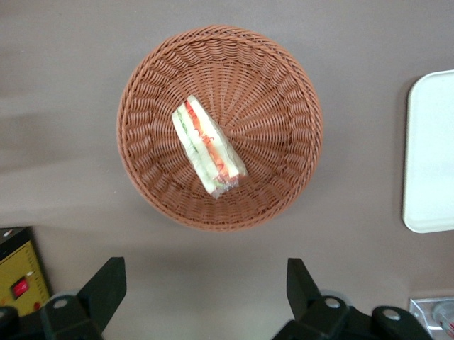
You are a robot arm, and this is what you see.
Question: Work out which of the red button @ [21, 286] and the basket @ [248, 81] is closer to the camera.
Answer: It's the basket.

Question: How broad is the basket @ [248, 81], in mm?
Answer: Roughly 289 mm.

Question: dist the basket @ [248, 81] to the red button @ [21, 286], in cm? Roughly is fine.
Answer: Looks like 51 cm.

